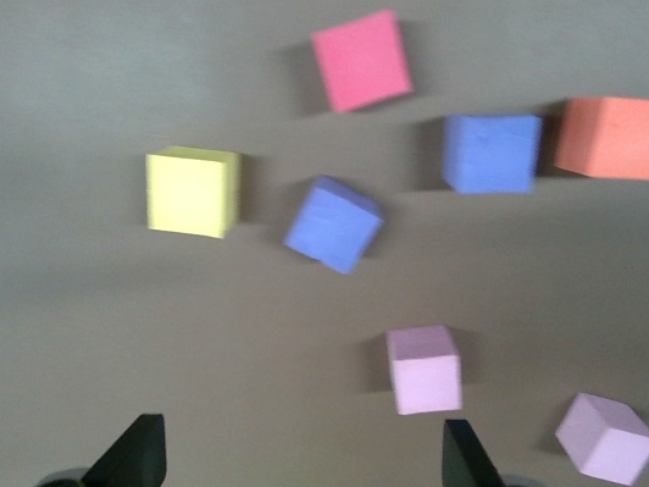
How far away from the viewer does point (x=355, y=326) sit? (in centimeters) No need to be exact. The camera is 49 cm from point (x=355, y=326).
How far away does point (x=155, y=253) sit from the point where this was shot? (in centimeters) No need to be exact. It's 47 cm away.
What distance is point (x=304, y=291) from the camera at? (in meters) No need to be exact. 0.48 m from the camera.
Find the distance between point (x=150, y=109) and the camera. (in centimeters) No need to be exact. Its depth is about 43 cm.
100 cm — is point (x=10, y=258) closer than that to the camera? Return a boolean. true
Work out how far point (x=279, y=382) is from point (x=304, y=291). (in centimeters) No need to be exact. It comes to 11 cm.
